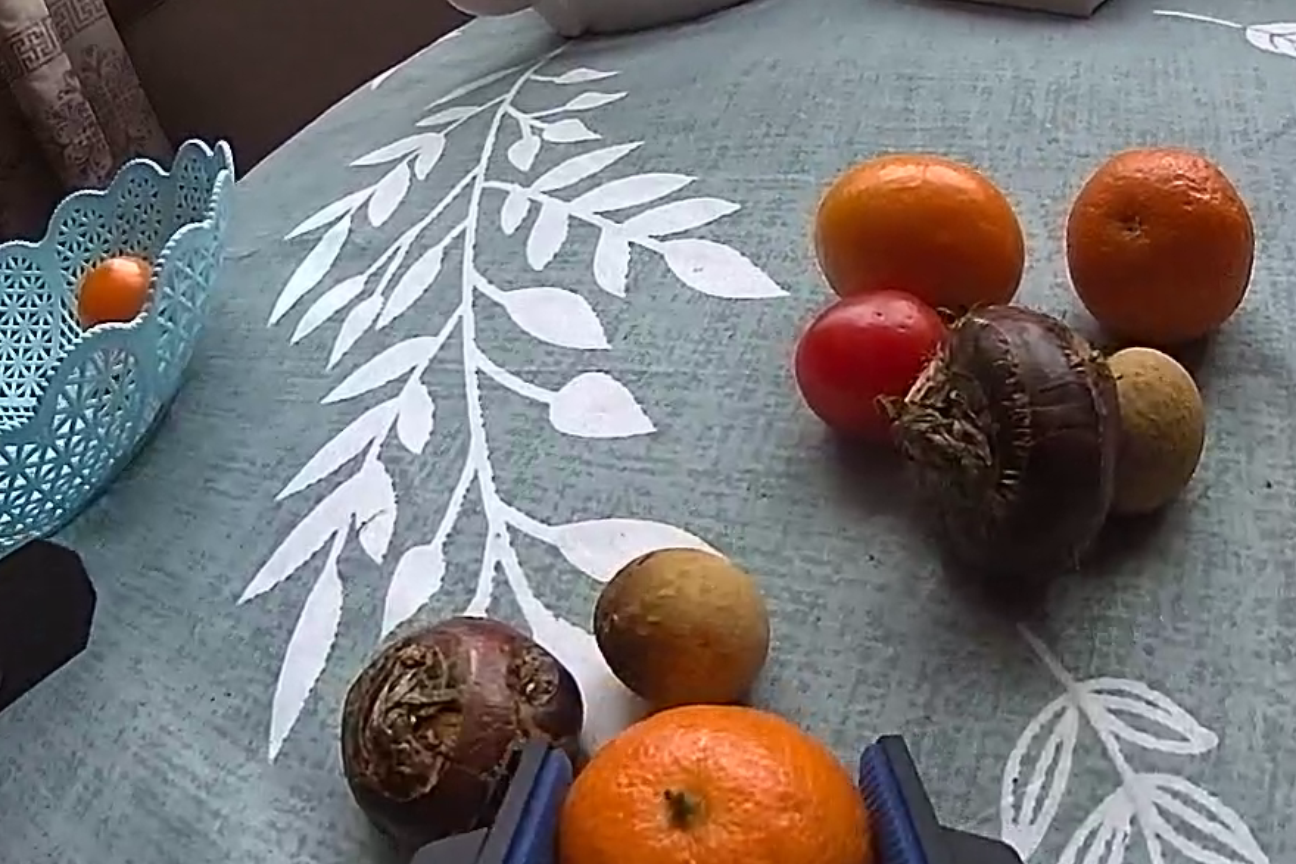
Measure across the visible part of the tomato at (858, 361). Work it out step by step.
True span ≈ 2.7 cm
Edges: (823, 422), (900, 291)
Span in pixels = √((900 - 823)² + (422 - 291)²) = 152 px
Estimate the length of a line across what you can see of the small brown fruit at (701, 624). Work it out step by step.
True span ≈ 2.6 cm
Edges: (595, 634), (767, 619)
Span in pixels = √((767 - 595)² + (634 - 619)²) = 173 px
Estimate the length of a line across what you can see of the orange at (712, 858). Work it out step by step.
True span ≈ 3.7 cm
Edges: (558, 858), (871, 858)
Span in pixels = 871 - 558 = 313 px
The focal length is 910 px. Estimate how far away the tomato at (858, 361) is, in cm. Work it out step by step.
Distance = focal length · true span / span in pixels = 910 · 2.7 / 152 = 16.2 cm
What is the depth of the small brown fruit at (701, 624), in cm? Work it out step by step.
Distance = focal length · true span / span in pixels = 910 · 2.6 / 173 = 13.7 cm
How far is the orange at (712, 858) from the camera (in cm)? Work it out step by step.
Distance = focal length · true span / span in pixels = 910 · 3.7 / 313 = 10.8 cm
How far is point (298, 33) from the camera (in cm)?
70.3
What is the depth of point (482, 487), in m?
0.190
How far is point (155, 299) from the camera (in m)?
0.204
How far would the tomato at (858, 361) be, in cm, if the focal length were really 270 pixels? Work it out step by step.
Distance = focal length · true span / span in pixels = 270 · 2.7 / 152 = 4.8 cm
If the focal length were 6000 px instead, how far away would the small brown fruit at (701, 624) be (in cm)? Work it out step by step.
Distance = focal length · true span / span in pixels = 6000 · 2.6 / 173 = 90.2 cm
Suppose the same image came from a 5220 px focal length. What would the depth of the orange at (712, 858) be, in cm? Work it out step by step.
Distance = focal length · true span / span in pixels = 5220 · 3.7 / 313 = 61.7 cm
